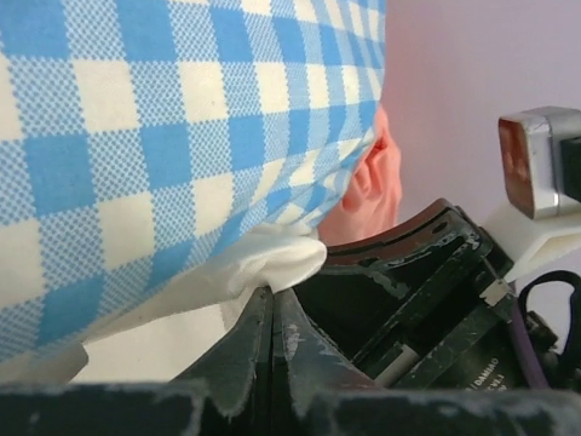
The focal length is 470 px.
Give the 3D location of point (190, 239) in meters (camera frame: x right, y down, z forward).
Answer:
(-0.019, 0.004, 0.090)

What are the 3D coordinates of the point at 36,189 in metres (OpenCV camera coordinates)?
(-0.034, -0.004, 0.063)

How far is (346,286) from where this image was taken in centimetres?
20.7

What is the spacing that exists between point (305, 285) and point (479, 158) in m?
0.395

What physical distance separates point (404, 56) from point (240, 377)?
49.4 cm

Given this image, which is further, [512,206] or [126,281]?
[512,206]

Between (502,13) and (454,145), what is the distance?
140 mm

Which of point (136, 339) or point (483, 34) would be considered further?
point (483, 34)

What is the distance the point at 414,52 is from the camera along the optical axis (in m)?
0.508

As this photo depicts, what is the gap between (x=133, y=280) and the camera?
3.21 inches

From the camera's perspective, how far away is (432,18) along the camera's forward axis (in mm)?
487

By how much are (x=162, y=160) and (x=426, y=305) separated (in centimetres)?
14.6

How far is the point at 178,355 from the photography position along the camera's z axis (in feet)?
0.967

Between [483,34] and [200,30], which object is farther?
[483,34]

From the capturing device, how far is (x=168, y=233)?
84 mm

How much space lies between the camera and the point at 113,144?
72 mm

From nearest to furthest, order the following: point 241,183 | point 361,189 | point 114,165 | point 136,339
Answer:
point 114,165
point 241,183
point 136,339
point 361,189

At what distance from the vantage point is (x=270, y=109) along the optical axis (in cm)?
10.3

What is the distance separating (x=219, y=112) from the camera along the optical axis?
0.296 feet

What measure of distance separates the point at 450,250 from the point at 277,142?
0.110 meters

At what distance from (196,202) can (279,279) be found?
5.4 cm

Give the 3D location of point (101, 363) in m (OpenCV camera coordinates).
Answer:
(-0.098, 0.075, 0.238)

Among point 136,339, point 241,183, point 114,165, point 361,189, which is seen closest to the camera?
point 114,165
